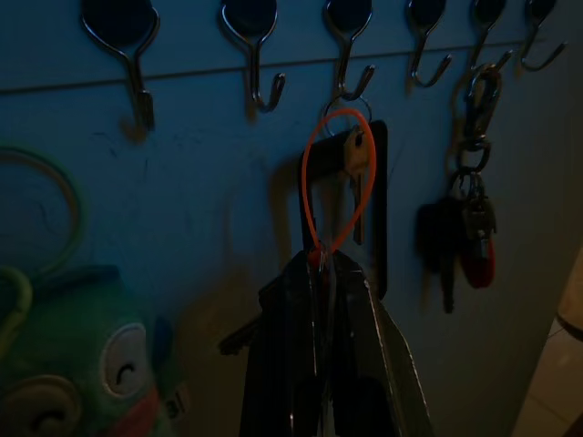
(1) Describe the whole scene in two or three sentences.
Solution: In a dimly lit room, a row of metal hooks is fixed along a bluish surface, with keys hanging from some of them. A dark gripper reaches up from the bottom, near a thin, bright loop. At the lower left is a green item with a cartoon-like face, and part of a tiled floor shows at the lower right.
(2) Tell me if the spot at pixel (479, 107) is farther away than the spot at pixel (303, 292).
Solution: yes
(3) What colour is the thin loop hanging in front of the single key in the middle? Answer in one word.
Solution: Orange
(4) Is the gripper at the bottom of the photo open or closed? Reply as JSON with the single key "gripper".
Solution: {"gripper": "closed"}
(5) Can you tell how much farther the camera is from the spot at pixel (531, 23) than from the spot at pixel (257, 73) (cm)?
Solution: 6.6 centimeters
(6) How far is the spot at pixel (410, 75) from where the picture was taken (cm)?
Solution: 17.2 centimeters
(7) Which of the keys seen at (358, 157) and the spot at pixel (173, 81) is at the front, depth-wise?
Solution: the spot at pixel (173, 81)
